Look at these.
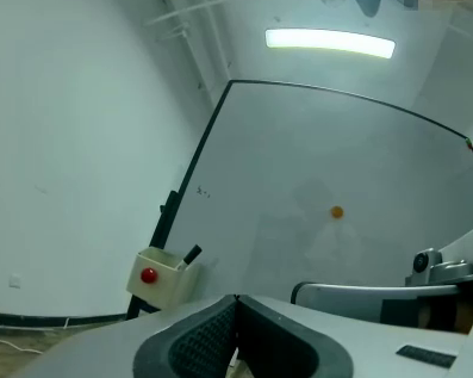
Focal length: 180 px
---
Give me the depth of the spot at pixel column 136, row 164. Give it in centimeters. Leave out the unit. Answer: 186.2
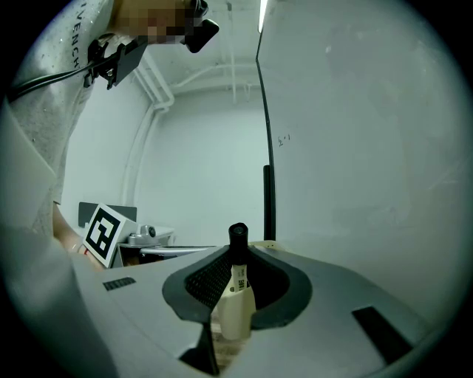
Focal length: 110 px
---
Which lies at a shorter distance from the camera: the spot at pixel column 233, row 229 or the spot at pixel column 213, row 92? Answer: spot at pixel column 233, row 229
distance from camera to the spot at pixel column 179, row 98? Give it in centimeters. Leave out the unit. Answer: 196.9
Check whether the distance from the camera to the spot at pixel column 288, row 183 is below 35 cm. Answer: yes
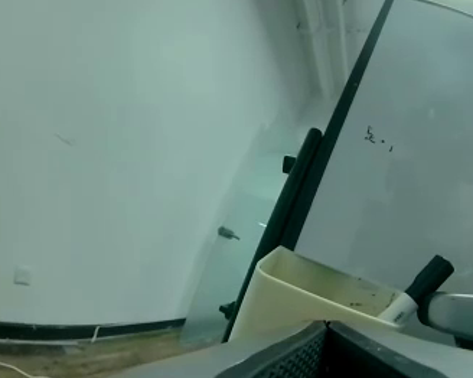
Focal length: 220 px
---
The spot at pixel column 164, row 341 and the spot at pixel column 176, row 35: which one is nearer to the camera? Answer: spot at pixel column 176, row 35
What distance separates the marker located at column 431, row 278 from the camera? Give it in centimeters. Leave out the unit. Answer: 9.5
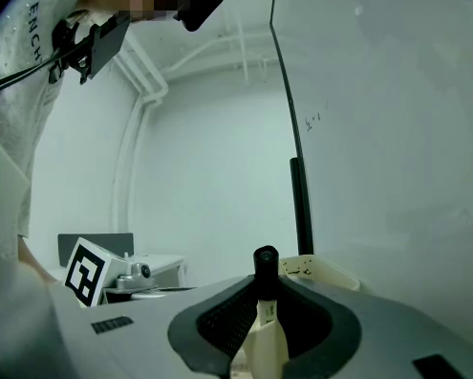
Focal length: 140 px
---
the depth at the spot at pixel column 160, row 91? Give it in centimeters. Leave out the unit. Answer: 176.7
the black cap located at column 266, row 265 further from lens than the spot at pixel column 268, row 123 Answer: no
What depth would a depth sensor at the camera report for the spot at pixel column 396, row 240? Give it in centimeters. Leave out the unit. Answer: 5.2
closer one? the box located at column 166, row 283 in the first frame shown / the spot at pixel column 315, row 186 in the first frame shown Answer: box located at column 166, row 283 in the first frame shown
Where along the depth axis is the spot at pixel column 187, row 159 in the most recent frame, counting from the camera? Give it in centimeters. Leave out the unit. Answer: 185.0
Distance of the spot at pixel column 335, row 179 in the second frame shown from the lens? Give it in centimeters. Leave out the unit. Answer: 8.1
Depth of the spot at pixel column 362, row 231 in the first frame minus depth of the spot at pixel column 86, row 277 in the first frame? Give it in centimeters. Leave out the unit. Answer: -95.2
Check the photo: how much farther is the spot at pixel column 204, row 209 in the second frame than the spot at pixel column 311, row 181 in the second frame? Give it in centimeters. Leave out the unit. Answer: 145.8
